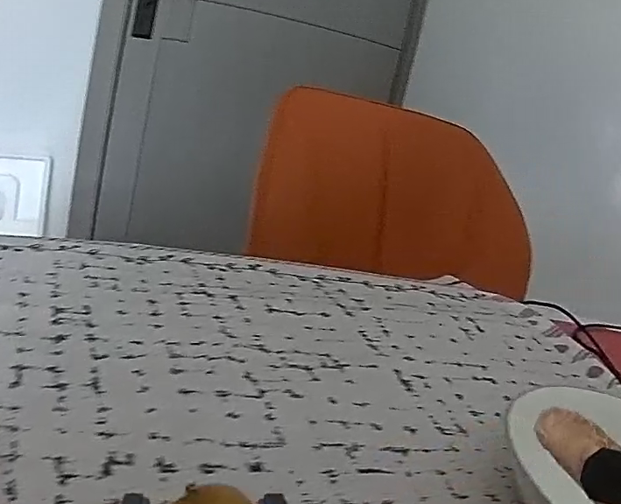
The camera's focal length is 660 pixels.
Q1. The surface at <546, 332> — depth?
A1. 0.60 m

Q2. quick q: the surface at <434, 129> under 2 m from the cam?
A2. yes

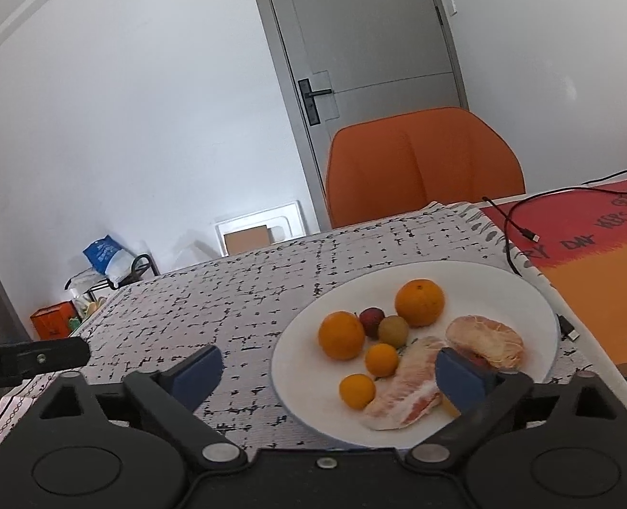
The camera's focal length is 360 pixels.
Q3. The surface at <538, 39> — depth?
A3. 0.78 m

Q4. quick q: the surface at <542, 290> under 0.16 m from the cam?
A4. no

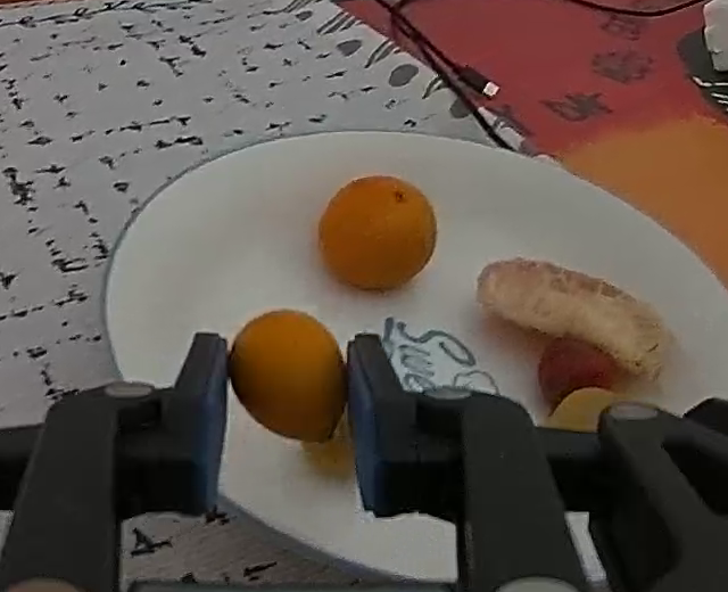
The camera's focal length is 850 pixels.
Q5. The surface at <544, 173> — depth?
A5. 0.33 m

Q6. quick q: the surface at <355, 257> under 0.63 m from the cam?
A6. yes

